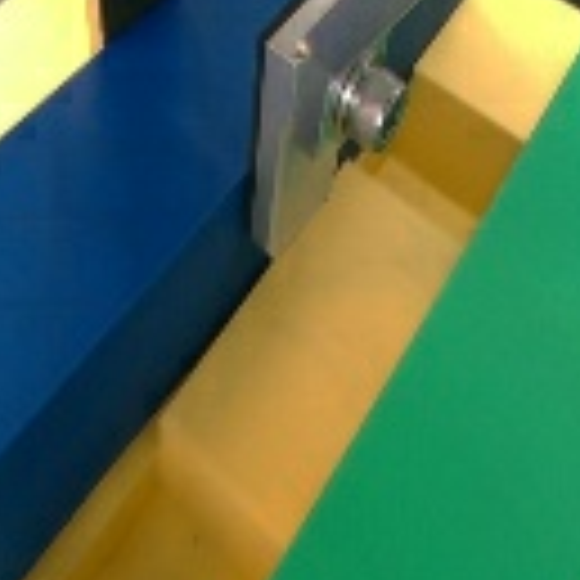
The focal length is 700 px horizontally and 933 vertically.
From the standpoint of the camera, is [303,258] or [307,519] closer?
[307,519]

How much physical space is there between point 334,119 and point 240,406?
0.05m

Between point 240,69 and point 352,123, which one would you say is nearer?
point 352,123

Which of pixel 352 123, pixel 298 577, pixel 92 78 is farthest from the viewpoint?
pixel 92 78

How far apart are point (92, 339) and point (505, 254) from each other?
0.07 meters

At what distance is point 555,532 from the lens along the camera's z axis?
0.11 meters

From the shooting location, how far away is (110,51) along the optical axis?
0.15 metres

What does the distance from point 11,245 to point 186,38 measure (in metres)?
0.06

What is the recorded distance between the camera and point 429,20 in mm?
191

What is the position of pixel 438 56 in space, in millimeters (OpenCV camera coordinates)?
(39, -47, 198)

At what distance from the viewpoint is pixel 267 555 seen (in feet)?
0.45

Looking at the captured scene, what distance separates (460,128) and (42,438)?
129mm

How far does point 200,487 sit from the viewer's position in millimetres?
141

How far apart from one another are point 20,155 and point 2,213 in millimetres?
12

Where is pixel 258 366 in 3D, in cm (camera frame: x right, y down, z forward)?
(-0.7, 1.2, 14.7)

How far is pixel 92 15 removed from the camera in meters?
0.15

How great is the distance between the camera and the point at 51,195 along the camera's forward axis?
0.13 meters

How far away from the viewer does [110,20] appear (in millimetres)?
150

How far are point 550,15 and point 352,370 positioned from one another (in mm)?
111

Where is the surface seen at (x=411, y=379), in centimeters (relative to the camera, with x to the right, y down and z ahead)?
(1.9, 1.1, 11.9)

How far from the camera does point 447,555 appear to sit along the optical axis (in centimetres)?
10.6

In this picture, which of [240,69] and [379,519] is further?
[240,69]

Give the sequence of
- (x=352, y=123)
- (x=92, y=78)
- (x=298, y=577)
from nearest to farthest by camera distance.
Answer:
(x=298, y=577) < (x=352, y=123) < (x=92, y=78)
